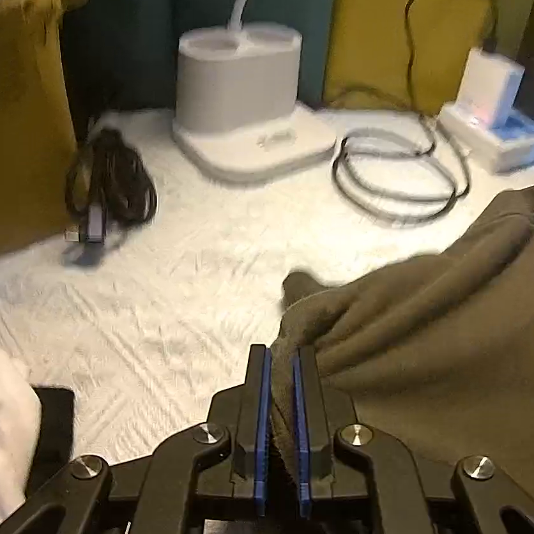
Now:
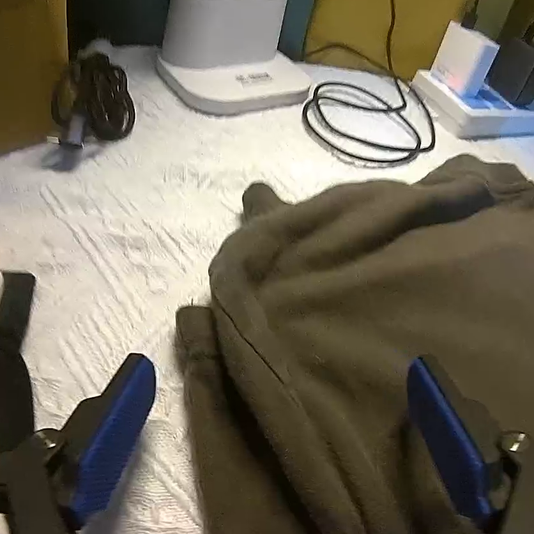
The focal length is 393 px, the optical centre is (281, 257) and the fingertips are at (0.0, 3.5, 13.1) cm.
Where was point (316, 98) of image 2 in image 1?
[344, 152]
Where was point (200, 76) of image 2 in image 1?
[219, 142]
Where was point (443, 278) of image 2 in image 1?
[500, 346]
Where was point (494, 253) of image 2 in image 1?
out of view
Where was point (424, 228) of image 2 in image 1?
[474, 295]
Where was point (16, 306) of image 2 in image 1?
[58, 426]
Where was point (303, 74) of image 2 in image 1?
[326, 127]
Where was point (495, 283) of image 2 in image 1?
out of view
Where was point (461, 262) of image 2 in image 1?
[517, 326]
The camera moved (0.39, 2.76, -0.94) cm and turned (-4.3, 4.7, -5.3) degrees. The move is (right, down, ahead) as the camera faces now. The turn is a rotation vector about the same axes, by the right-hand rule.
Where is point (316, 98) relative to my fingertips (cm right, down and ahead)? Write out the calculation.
In image 1: (344, 152)
Lens distortion: too large to triangulate
Estimated depth ≈ 26.6 cm
Right of the camera ≈ 2.5 cm
Down from the camera ≈ -11.5 cm
From the fingertips = (right, down, depth) − fingertips = (2.5, -11.5, 26.6) − (0.0, 3.5, 13.1) = (2.5, -15.0, 13.5) cm
Would the fingertips close on that exact spot? no
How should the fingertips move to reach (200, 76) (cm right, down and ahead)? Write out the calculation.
In image 1: (219, 142)
Lens distortion: too large to triangulate
Estimated depth ≈ 24.8 cm
Right of the camera ≈ -5.6 cm
Down from the camera ≈ -12.6 cm
From the fingertips = (right, down, depth) − fingertips = (-5.6, -12.6, 24.8) − (0.0, 3.5, 13.1) = (-5.6, -16.1, 11.7) cm
Would the fingertips close on that exact spot? no
